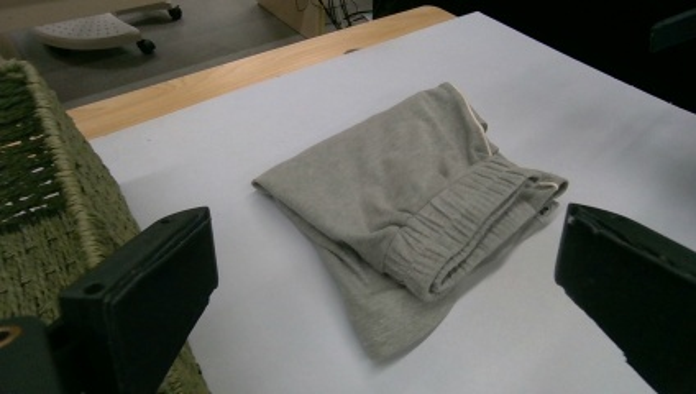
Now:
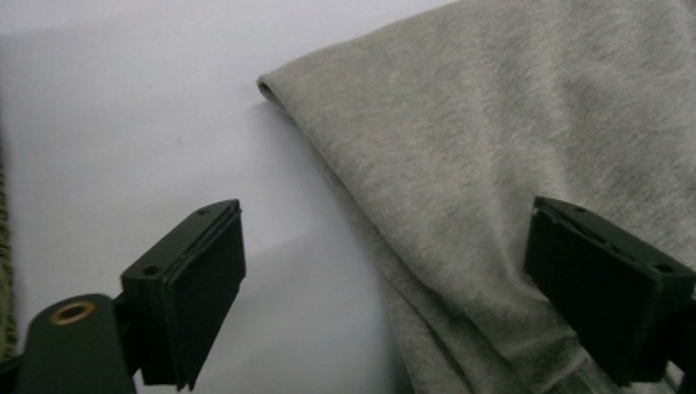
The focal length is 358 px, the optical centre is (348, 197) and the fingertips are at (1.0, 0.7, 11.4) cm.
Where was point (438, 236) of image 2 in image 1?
[334, 220]
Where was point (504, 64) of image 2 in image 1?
[357, 158]
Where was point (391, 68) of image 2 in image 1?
[309, 167]
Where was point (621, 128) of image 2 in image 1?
[400, 174]
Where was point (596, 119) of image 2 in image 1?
[392, 172]
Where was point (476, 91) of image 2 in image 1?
[347, 170]
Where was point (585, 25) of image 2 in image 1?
[388, 137]
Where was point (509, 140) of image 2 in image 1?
[363, 187]
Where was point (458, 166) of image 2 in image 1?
[341, 199]
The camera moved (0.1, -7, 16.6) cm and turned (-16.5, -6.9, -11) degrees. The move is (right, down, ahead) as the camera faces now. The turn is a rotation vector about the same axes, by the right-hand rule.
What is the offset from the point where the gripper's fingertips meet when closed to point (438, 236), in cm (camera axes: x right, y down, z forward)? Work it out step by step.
Match in image 1: (334, 220)
Lens distortion: small
Corrected for the turn = (334, 220) rotated by (16.5, 6.9, 11) degrees = (383, 117)
Disparity in y = 117 - 236 = -119 px
Pixels from centre = 117 - 197 = -80 px
Depth = (focal length · move down - pixels from centre · move ahead) / disparity = (358 · (-7) - (-80) · 16.6) / (-119) = (-2506 - (-1328)) / (-119) = -1178 / (-119) = 9.9 cm
Right of the camera = (x - centre x) · depth / focal length = (438 - 348) · 9.9 / 358 = 2.5 cm
Down from the camera = (y - centre y) · depth / focal length = (236 - 197) · 9.9 / 358 = 1.1 cm
Offset = (right, down, depth) - fingertips = (2.5, 1.1, 9.9) - (1.0, 0.7, 11.4) = (1.5, 0.4, -1.5) cm
Would the fingertips close on that exact spot? yes
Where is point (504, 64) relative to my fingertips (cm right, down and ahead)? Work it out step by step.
Match in image 1: (357, 158)
Lens distortion: small
Corrected for the turn = (357, 158) rotated by (16.5, 6.9, 11) degrees = (421, 54)
Disparity in x = 421 - 504 = -83 px
Pixels from centre = 421 - 348 = 73 px
Depth = (focal length · move right - pixels from centre · move ahead) / disparity = (358 · 0.1 - 73 · 16.6) / (-83) = (35.8 - 1211.8) / (-83) = -1176 / (-83) = 14.2 cm
Right of the camera = (x - centre x) · depth / focal length = (504 - 348) · 14.2 / 358 = 6.2 cm
Down from the camera = (y - centre y) · depth / focal length = (64 - 197) · 14.2 / 358 = -5.3 cm
Offset = (right, down, depth) - fingertips = (6.2, -5.3, 14.2) - (1.0, 0.7, 11.4) = (5.2, -6.0, 2.8) cm
Would the fingertips close on that exact spot? no
